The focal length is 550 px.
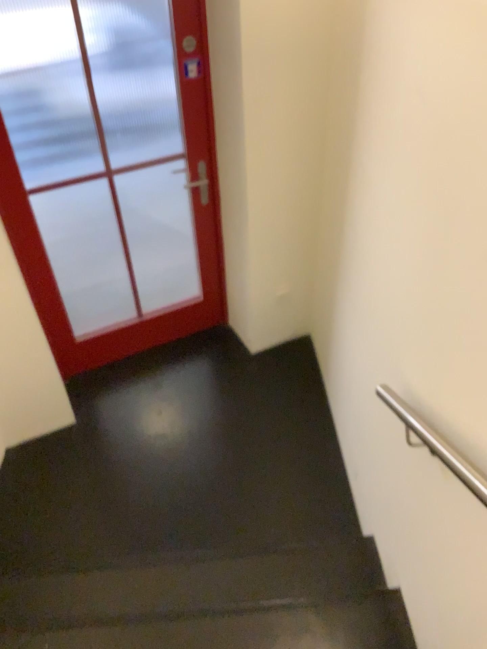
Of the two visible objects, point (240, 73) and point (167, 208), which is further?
point (167, 208)

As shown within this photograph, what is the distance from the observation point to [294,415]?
9.39ft

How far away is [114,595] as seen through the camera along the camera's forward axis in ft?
6.44

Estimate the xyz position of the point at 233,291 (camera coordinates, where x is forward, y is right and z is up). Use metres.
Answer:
(2.98, -0.06, 0.17)

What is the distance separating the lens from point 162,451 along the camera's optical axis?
2.71m

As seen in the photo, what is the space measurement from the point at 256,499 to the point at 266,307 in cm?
102

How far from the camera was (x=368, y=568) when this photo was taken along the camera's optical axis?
208 cm

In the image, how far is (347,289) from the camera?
222 centimetres

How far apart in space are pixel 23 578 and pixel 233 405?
4.11ft

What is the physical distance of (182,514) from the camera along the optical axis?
2449 mm

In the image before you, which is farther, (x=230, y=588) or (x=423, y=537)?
(x=230, y=588)

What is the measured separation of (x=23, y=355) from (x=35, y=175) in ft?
2.61

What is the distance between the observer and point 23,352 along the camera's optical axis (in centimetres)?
246

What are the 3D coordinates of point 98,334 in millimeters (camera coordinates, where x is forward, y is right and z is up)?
(3037, -807, -66)

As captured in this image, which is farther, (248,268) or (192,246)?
(192,246)

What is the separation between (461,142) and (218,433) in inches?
78.8

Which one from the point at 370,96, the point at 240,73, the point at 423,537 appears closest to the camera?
the point at 423,537

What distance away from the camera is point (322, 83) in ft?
7.34

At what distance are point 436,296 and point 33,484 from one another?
2116 millimetres

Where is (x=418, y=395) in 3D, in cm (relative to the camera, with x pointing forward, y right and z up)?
(149, 47, -20)

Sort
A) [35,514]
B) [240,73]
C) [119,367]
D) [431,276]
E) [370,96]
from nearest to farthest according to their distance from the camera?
[431,276], [370,96], [240,73], [35,514], [119,367]

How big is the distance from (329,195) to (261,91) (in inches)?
20.2

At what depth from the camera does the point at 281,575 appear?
2.04 meters
